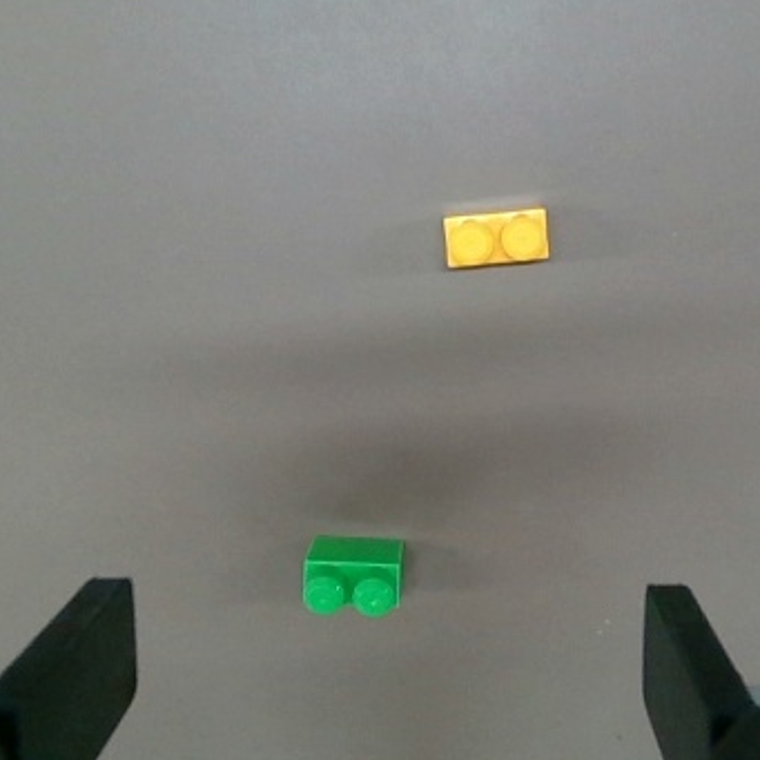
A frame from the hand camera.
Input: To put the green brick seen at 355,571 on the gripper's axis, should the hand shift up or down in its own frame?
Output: down
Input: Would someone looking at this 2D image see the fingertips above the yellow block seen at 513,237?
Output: no
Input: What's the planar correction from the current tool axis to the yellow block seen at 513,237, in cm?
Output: right by 4.9; up by 5.3
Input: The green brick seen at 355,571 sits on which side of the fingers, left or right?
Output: left
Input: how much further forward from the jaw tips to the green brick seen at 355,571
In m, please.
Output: 0.383
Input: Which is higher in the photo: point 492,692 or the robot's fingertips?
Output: the robot's fingertips
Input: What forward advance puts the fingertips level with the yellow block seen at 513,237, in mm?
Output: 369
